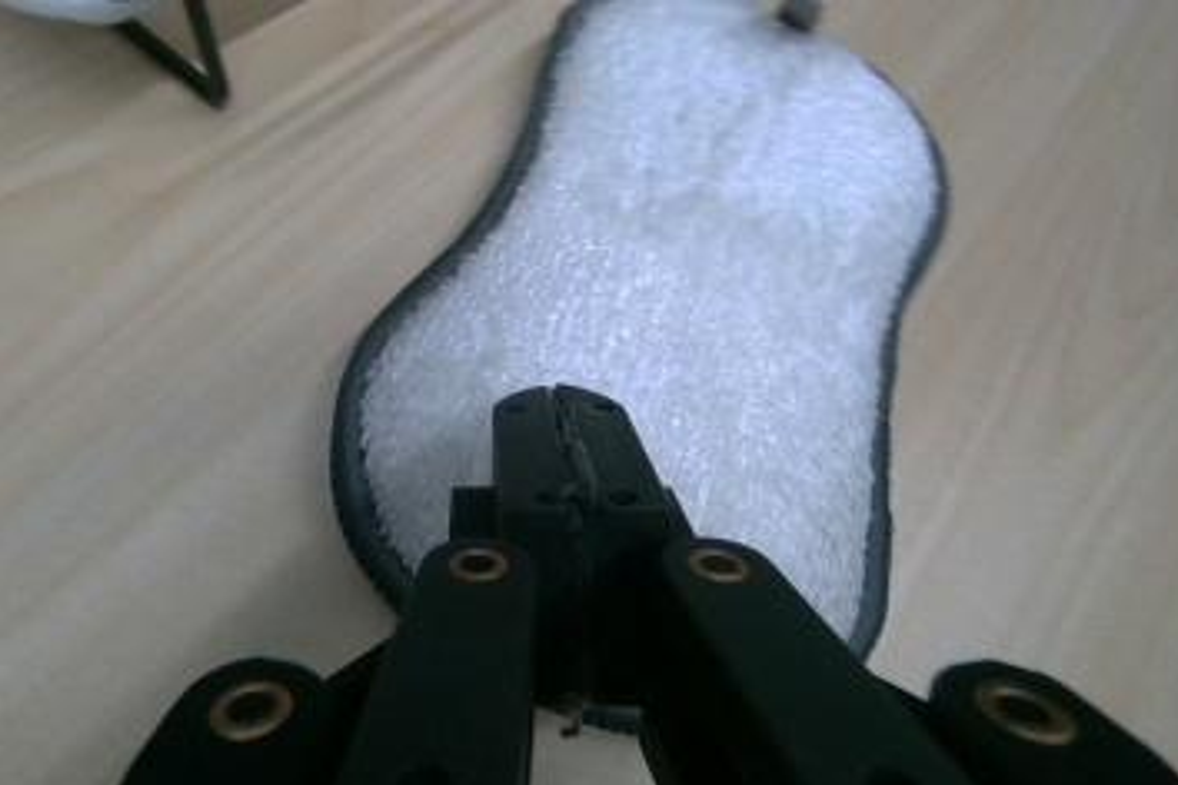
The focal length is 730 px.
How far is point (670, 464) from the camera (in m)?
0.119
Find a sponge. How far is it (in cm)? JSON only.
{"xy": [677, 271], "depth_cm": 15.2}
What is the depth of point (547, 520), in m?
0.079
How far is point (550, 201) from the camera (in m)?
0.158
